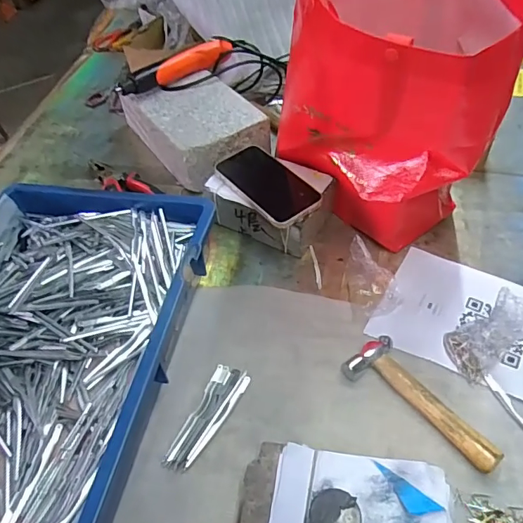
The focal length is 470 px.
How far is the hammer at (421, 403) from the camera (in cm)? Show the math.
Edges: (363, 344), (489, 473)
Actual size across the view: about 17.5 cm
Size in pixels = sqrt((489 - 363)^2 + (473 - 344)^2) = 180 px
Depth = focal length * actual size / size in pixels = 470 * 17.5 / 180 = 45.7 cm
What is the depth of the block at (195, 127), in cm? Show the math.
Edges: (140, 94), (201, 192)
Actual size across the view: about 18.1 cm
Size in pixels = sqrt((201 - 140)^2 + (192 - 94)^2) = 115 px
Depth = focal length * actual size / size in pixels = 470 * 18.1 / 115 = 74.0 cm
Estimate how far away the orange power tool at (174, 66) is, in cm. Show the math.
Edges: (115, 91), (232, 46)
Actual size across the view: about 19.7 cm
Size in pixels = sqrt((232 - 115)^2 + (91 - 46)^2) = 125 px
Depth = focal length * actual size / size in pixels = 470 * 19.7 / 125 = 74.1 cm
